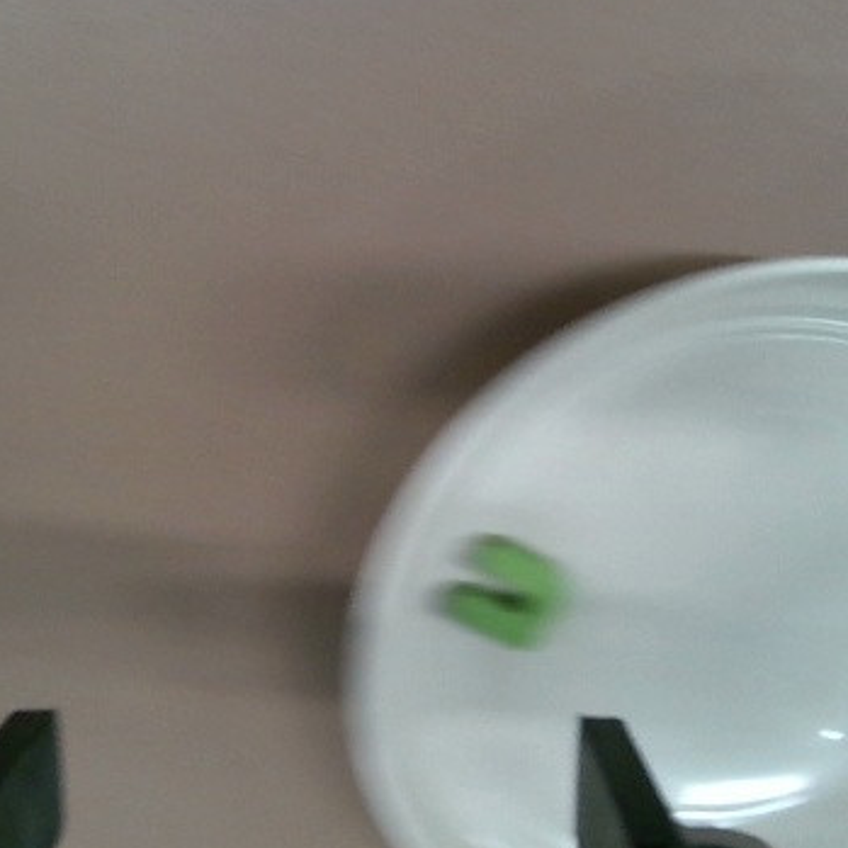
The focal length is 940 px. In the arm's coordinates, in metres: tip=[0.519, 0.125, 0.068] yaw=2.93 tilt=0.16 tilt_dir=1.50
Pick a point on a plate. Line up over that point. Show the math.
Plate: pixel (810, 518)
Spot straight below the gripper: (334, 560)
Error right in the picture ≈ 0.116 m
Error up in the picture ≈ 0.012 m
Picture right, in the arm's axes = (cos(yaw), sin(yaw)) = (cos(2.93), sin(2.93)) = (-0.978, 0.210)
Picture up, in the arm's axes = (-sin(yaw), cos(yaw)) = (-0.210, -0.978)
Move = error right × picture right + error up × picture up = 0.116 × (-0.978, 0.210) + 0.012 × (-0.210, -0.978) = (-0.116, 0.013) m
New position = tip + move = (0.519, 0.125) + (-0.116, 0.013) = (0.403, 0.138) m
Distance to move = √((-0.116)² + 0.013²) = 0.117 m
Lined up before the move (within 0.02 m)? 0.117 ≥ 0.02, so no
